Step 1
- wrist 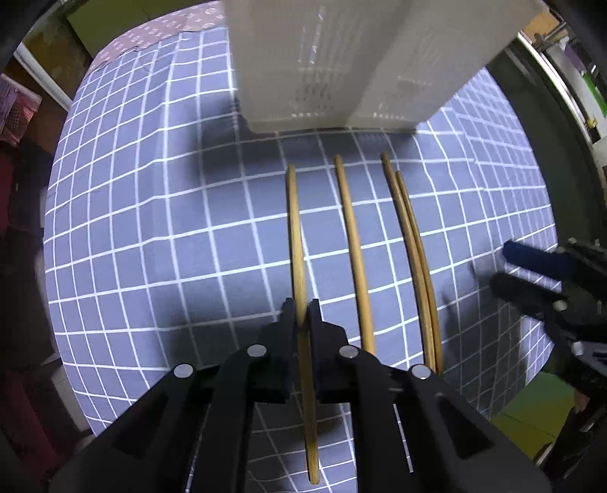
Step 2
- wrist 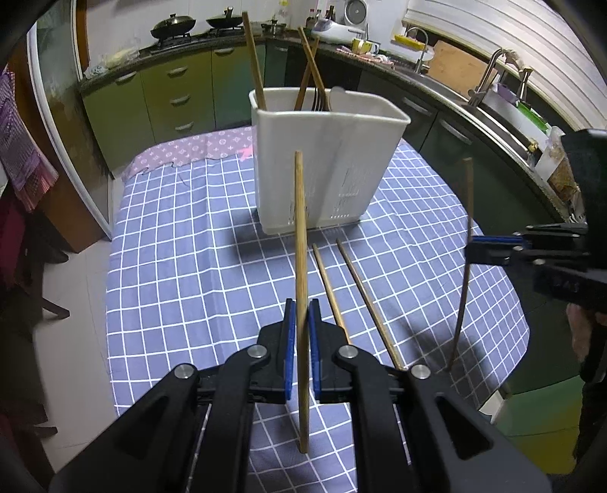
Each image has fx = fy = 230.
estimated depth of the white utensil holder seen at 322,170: 20.9 centimeters
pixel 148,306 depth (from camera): 21.2 centimeters
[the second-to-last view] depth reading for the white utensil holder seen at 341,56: 7.6 centimeters
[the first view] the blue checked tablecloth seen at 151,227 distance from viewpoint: 12.7 centimeters
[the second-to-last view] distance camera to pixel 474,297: 14.8 centimeters
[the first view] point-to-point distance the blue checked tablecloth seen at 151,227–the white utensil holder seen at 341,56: 14.3 centimeters
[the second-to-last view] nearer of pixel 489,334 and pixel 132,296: Pixel 132,296
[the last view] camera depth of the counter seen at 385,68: 72.0 centimeters
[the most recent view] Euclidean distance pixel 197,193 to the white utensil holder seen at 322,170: 19.4 centimeters
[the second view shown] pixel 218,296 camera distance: 23.2 centimeters
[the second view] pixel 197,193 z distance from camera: 30.5 centimeters
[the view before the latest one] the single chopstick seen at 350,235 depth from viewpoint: 13.9 centimeters
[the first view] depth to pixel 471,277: 15.0 centimeters
